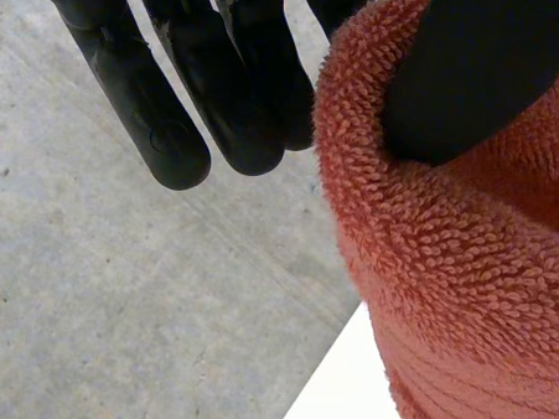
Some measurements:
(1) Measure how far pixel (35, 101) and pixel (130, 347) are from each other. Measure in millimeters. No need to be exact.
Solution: about 353 mm
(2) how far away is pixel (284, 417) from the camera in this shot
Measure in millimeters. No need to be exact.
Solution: about 678 mm
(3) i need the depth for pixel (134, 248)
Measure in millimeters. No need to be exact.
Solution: about 668 mm
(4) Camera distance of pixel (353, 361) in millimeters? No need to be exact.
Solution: about 618 mm
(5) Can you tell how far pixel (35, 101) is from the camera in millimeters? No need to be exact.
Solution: about 665 mm
